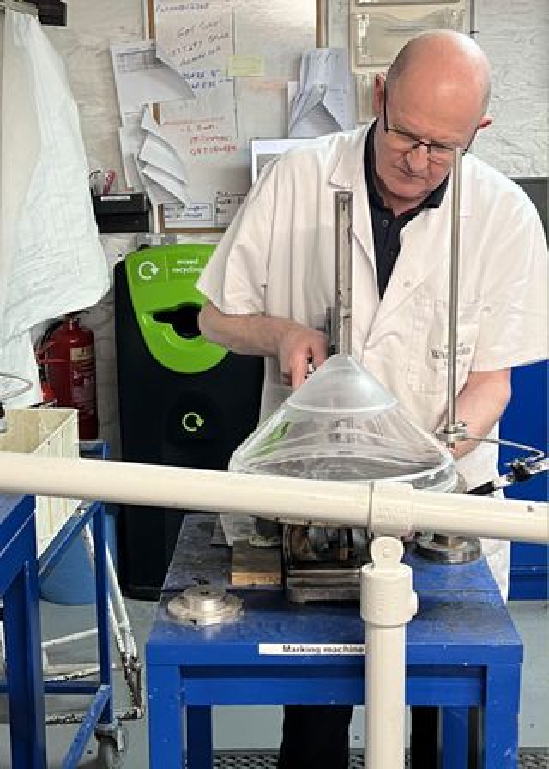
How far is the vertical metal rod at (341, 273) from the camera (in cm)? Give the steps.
Edges: (343, 190), (342, 354)
Physical size ≈ 21.0 cm
Size in pixels = √((343 - 342)² + (354 - 190)²) = 164 px
Focal length ≈ 1000 px
Distance from the camera = focal length × physical size / size in pixels = 1000 × 21.0 / 164 = 128.0 cm
